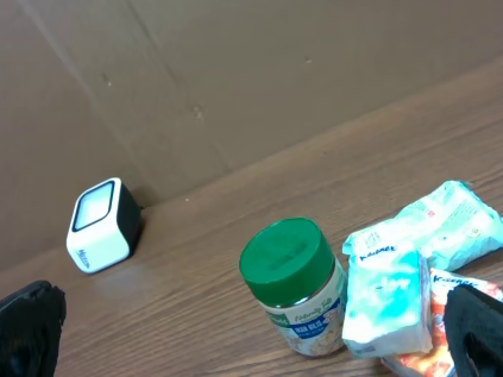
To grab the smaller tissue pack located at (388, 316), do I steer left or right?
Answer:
The smaller tissue pack located at (388, 316) is positioned to the gripper's right.
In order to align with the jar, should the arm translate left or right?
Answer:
Horizontally, the jar is offset from the gripper to the right.
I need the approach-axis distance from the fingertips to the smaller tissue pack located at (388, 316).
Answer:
Only counting the approach direction, the smaller tissue pack located at (388, 316) is forward of the fingertip plane by 9.9 cm.
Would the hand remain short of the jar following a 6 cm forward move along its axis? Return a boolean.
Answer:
true
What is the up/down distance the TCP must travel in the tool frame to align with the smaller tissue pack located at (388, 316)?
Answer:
In tool coordinates, the vertical delta from the gripper's pointing axis to the smaller tissue pack located at (388, 316) is 10.9 cm down.
